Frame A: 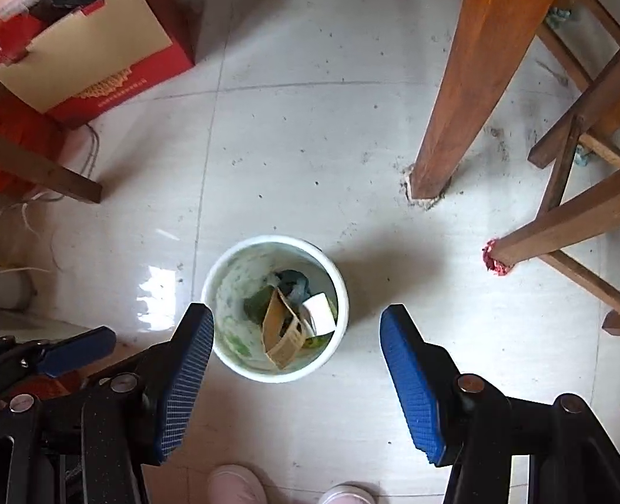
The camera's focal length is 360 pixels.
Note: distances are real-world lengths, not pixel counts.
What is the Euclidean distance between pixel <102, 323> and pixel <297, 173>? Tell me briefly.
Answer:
Roughly 19.7 inches in a straight line.
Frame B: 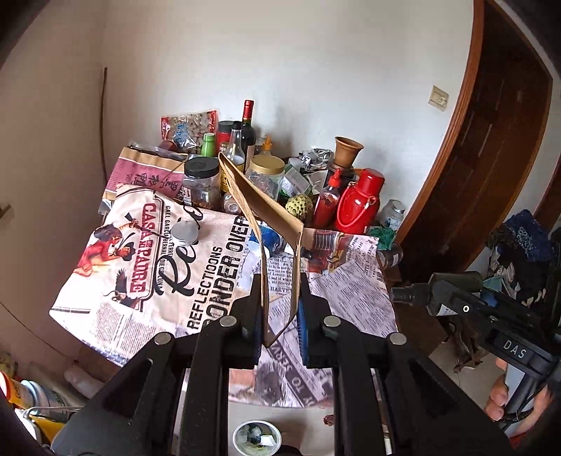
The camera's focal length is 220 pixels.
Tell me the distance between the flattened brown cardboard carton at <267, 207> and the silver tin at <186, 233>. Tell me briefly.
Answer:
I'd say 16.3 inches.
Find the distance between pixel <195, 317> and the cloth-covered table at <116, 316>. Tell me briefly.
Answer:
It's about 6.7 inches.
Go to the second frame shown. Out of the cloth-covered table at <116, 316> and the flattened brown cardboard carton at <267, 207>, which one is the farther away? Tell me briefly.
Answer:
The cloth-covered table is farther.
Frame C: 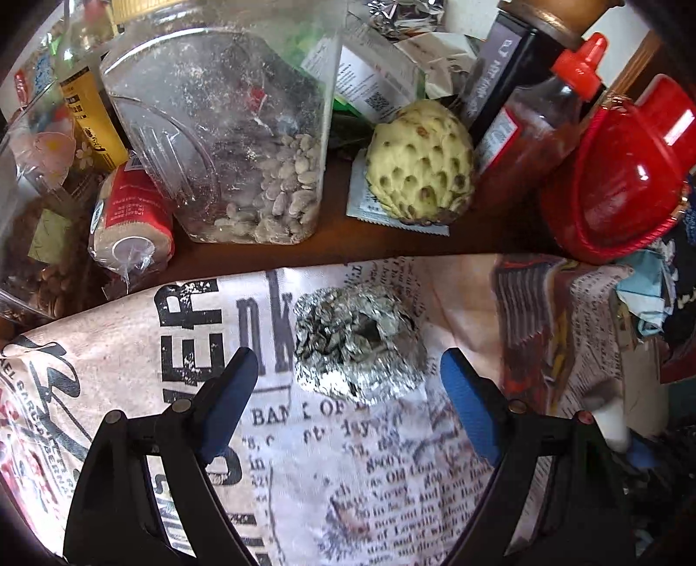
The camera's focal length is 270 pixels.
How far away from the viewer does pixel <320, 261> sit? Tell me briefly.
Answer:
I'd say 6.3 inches.
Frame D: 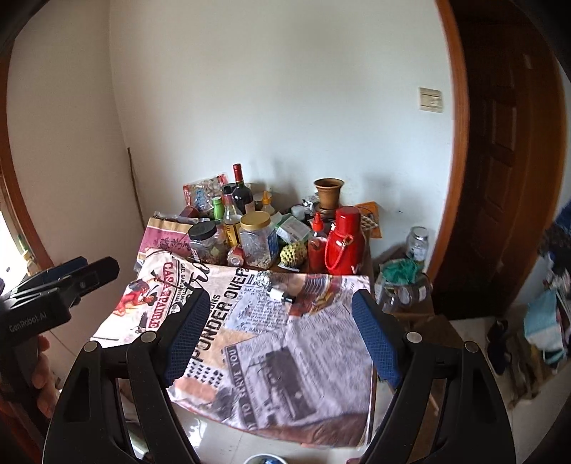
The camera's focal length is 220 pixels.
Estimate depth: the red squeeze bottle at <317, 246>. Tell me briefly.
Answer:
The red squeeze bottle at <317, 246> sits about 23.8 inches away.
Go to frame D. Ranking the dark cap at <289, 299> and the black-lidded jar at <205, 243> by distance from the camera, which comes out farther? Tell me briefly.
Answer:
I'd go with the black-lidded jar.
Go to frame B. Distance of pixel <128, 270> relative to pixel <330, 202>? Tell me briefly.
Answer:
About 21.1 inches, straight-line.
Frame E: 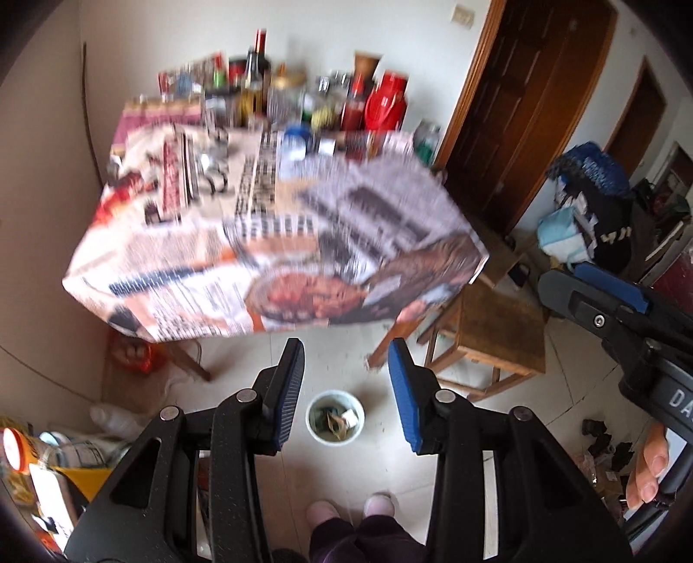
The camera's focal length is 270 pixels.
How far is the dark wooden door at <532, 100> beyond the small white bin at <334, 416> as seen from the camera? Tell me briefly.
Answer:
My estimate is 10.7 inches.
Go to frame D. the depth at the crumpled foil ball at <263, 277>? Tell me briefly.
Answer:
23.4 inches or so.
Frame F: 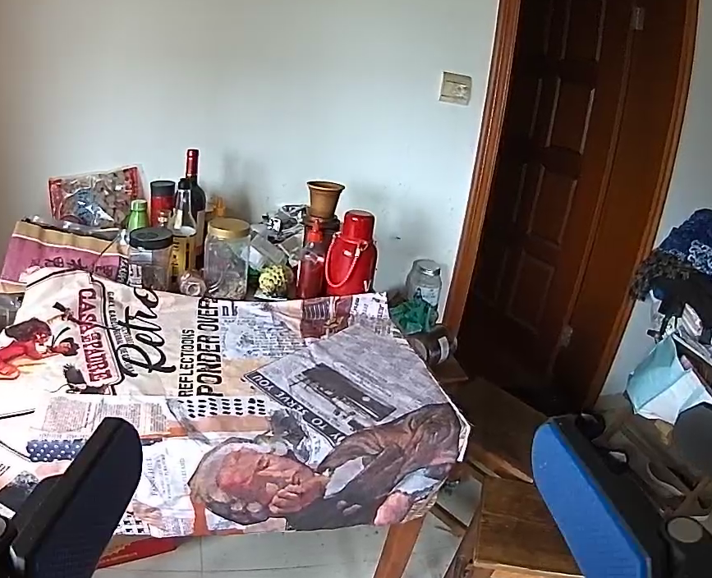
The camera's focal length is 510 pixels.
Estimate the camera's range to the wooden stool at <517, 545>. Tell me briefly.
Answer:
Its depth is about 33.6 inches.
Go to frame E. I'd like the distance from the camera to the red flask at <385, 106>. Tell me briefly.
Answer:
Looks like 22.1 inches.
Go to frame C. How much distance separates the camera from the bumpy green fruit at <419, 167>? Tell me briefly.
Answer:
It's roughly 5.0 inches from the lens.
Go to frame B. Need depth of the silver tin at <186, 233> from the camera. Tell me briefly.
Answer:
Depth: 18.9 inches.
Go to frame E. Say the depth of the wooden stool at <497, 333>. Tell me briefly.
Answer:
Looks like 26.7 inches.
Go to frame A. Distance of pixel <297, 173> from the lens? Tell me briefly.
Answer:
25.0 inches.
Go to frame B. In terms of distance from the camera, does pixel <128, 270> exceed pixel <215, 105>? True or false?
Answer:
false
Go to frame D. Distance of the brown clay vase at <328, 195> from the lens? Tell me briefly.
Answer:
Depth: 22.9 inches.
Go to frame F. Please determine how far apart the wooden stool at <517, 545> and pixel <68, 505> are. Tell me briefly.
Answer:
About 38.2 inches.
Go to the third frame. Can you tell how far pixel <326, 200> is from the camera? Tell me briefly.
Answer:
The depth is 6.8 inches.
